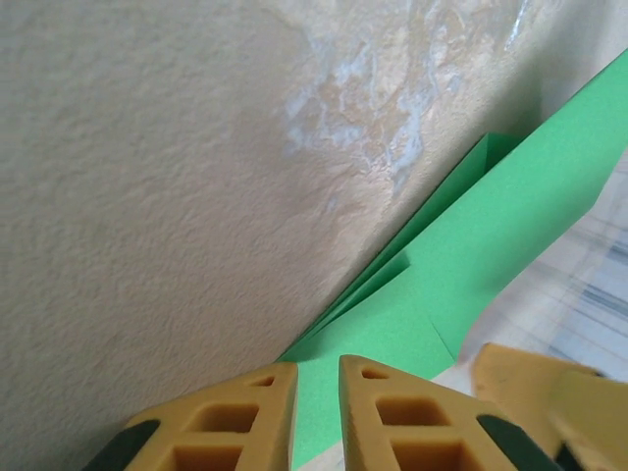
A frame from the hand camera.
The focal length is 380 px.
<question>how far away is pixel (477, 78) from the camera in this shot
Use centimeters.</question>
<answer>Pixel (477, 78) sits about 9.0cm away.</answer>
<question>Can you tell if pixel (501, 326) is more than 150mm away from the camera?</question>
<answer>Yep.</answer>
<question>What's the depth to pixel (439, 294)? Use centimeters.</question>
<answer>13.8cm or so.</answer>
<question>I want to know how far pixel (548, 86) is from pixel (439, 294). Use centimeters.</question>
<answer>Close to 7.7cm.</answer>
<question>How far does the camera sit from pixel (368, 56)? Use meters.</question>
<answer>Depth: 0.064m.</answer>
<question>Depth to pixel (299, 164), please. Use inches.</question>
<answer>2.6in or so.</answer>
